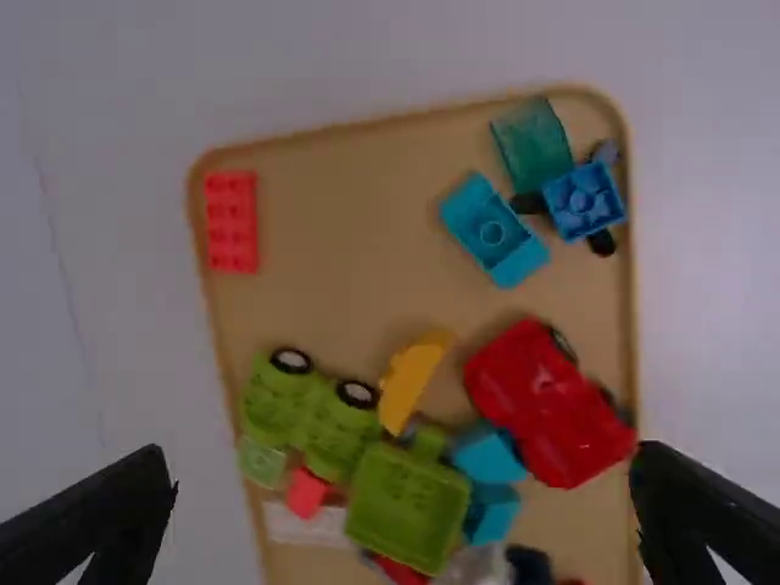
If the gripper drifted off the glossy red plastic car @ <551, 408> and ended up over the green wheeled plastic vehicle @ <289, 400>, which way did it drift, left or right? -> Left
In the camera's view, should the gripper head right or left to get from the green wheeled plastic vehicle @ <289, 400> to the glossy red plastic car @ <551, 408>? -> Right
